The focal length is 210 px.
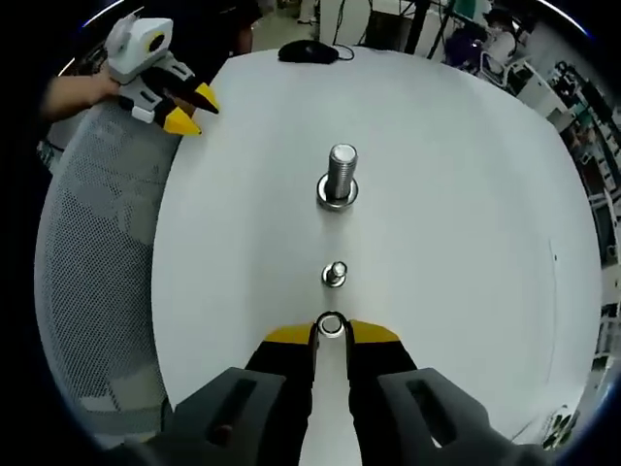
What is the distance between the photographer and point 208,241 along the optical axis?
0.590ft

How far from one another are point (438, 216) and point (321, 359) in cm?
17.9

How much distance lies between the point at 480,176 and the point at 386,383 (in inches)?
10.98

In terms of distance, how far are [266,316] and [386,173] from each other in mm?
182

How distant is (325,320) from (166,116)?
0.255m

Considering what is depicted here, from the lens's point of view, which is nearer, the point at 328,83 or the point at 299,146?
the point at 299,146

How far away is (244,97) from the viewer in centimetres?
24.4

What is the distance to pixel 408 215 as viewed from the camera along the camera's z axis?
189mm

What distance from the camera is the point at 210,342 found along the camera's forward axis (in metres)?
0.152

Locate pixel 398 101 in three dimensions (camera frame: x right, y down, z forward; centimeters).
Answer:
(11.3, -19.3, 24.2)

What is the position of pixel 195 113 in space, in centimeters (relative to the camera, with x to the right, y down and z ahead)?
(-20.2, -19.1, 24.0)

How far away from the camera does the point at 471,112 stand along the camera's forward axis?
252mm

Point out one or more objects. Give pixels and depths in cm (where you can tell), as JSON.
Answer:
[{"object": "white round tabletop", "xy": [467, 195], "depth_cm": 19.8}, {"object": "thin upright silver threaded stud", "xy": [335, 274]}, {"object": "thicker grey steel bolt", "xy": [339, 175], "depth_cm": 14.3}, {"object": "small silver metal washer", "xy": [332, 324], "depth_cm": 12.5}]

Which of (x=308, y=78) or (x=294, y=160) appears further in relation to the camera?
(x=308, y=78)

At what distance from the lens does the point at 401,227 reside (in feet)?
0.608

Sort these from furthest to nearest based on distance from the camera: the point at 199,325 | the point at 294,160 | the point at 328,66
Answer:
the point at 328,66, the point at 294,160, the point at 199,325

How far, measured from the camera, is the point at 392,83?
25.8 centimetres

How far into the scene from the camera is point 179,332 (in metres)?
0.152
